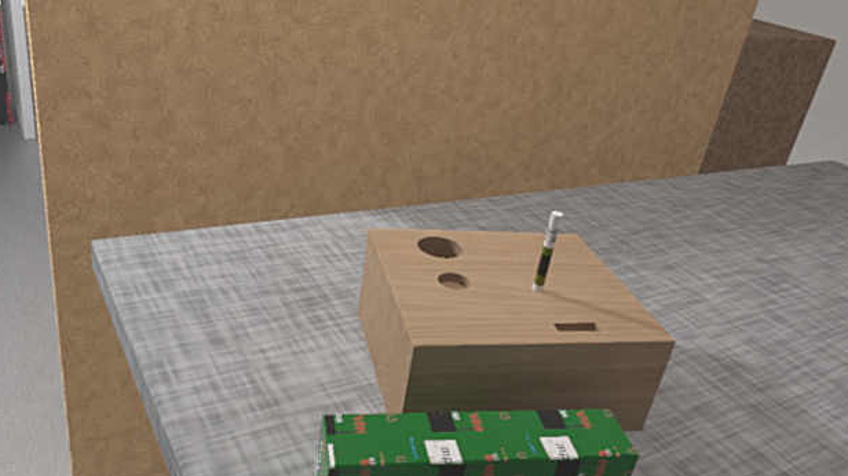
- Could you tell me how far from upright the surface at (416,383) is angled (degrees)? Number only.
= 0
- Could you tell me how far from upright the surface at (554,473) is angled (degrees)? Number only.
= 0
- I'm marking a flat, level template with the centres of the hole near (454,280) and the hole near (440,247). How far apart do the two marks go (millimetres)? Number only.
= 48
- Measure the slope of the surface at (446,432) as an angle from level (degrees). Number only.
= 0
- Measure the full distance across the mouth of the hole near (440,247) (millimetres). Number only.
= 33
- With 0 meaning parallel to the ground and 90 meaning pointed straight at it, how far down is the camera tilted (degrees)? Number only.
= 26
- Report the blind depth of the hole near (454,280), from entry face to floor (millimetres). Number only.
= 7
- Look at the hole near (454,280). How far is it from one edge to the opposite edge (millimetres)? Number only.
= 22
